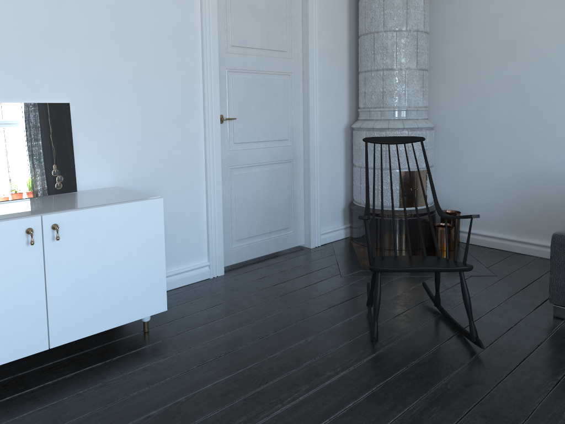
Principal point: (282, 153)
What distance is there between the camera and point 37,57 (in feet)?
8.58

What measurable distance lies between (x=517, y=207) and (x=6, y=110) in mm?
3681

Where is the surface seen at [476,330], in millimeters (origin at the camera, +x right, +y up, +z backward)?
(1029, -936, -2572)

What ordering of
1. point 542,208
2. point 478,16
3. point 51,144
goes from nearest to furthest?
point 51,144 → point 542,208 → point 478,16

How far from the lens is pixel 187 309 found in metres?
2.91

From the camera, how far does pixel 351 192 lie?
455 centimetres

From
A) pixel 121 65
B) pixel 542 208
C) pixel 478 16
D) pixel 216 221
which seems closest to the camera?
pixel 121 65

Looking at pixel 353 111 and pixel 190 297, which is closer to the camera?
pixel 190 297

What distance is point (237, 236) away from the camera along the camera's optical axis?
370 cm

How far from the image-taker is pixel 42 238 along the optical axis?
2149mm

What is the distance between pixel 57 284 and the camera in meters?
2.20

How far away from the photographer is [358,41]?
431 centimetres

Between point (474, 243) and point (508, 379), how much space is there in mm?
2208

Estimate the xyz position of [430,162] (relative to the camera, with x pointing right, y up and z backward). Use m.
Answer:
(1.27, -0.07, -4.16)

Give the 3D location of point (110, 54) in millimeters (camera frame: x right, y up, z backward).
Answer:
(-1023, 589, -2891)

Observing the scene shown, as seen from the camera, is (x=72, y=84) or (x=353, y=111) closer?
(x=72, y=84)

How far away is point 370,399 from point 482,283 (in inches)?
64.5

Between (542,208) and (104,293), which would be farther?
(542,208)

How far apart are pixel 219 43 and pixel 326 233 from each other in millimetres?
1905

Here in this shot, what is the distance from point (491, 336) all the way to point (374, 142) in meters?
1.27

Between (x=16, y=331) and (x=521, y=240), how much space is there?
3.57 m

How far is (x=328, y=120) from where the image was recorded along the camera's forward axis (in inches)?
168

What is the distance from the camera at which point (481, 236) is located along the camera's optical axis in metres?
4.16
